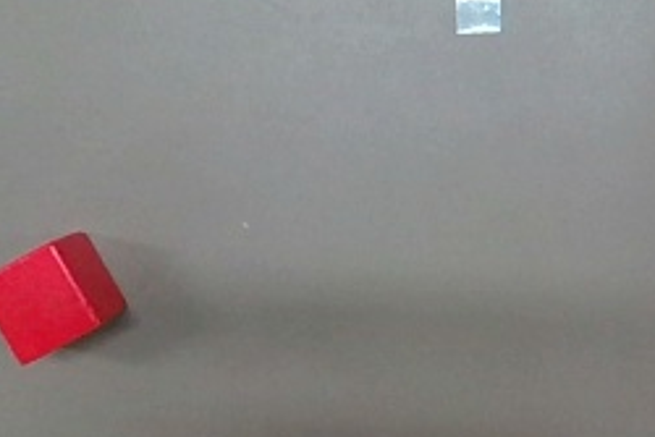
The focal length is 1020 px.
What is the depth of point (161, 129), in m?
0.55
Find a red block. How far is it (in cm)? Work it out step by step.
Location: (53, 297)
Endpoints: (28, 256), (74, 338)
Span in the image = √((74 - 28)² + (338 - 256)²) = 94 px
Physical span ≈ 4.7 cm
Distance from the camera = focal length · physical span / span in the image = 1020 · 4.7 / 94 = 51.0 cm
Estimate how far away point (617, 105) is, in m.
0.55
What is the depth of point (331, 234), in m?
0.56
